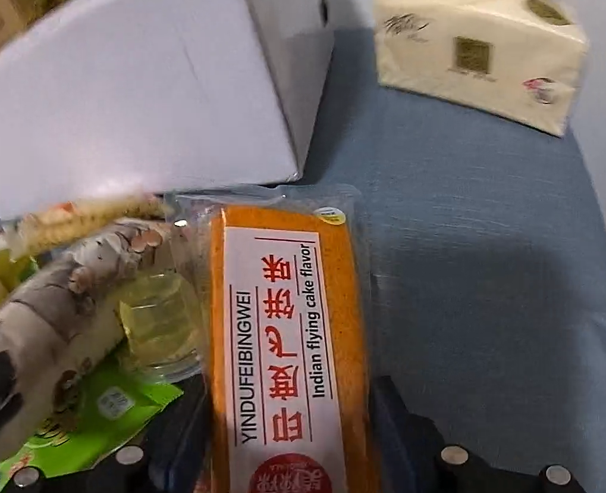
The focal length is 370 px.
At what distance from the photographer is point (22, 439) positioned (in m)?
0.078

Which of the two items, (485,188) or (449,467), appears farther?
(485,188)

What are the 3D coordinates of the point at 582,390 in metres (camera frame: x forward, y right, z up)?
(0.111, 0.119, -0.056)

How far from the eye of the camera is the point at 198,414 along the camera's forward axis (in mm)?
91

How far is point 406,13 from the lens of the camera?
18.8cm

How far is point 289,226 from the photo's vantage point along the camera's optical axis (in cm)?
13.8

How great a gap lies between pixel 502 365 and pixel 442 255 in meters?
0.057

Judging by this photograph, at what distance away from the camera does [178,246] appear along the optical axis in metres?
0.156

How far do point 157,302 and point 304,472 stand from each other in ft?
0.273

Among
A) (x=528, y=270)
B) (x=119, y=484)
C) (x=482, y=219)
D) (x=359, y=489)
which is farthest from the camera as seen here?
(x=482, y=219)

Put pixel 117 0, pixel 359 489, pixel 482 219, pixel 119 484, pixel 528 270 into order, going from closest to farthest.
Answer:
pixel 119 484 < pixel 359 489 < pixel 117 0 < pixel 528 270 < pixel 482 219

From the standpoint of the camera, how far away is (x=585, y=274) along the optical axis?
0.139m

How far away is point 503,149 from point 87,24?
230 millimetres

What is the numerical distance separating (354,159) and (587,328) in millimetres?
153

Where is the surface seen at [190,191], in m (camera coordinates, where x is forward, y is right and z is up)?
(0.219, -0.070, 0.035)

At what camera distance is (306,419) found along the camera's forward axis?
0.332 feet

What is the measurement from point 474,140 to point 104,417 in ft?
0.776

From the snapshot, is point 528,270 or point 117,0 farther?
point 528,270

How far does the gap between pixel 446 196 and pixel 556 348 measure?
9.4cm

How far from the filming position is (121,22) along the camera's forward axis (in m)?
0.122

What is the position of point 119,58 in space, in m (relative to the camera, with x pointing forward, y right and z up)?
(0.138, -0.083, 0.090)

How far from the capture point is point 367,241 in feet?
0.569

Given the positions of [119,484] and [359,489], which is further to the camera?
[359,489]
